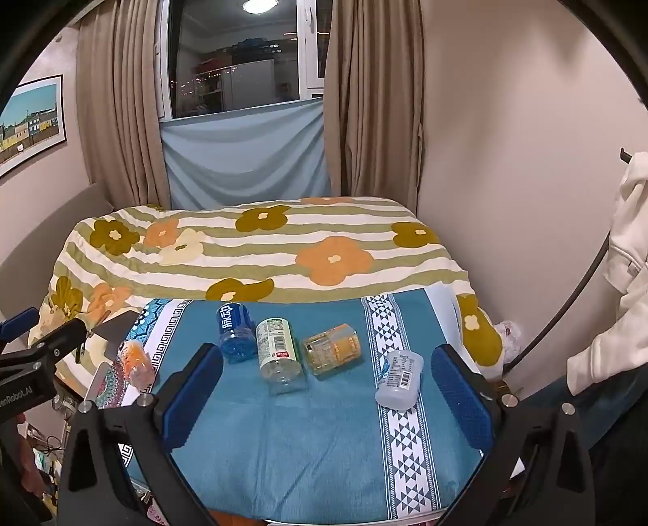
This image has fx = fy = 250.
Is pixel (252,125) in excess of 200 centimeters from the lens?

No

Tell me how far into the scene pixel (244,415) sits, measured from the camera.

Its depth is about 32.1 centimeters.

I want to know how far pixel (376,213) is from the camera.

It's 121.4 centimeters away.

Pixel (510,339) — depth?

Somewhere near 64.9 centimeters.

